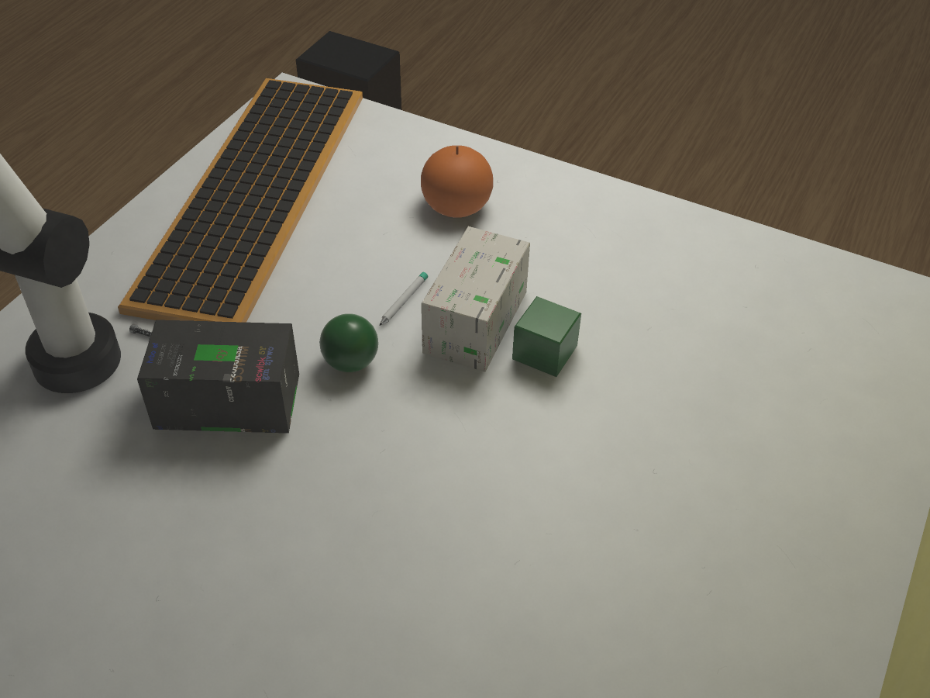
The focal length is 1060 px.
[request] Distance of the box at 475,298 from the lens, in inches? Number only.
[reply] 39.8
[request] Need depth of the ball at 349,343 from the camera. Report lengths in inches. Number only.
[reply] 39.4
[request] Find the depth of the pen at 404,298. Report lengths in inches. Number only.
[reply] 43.4
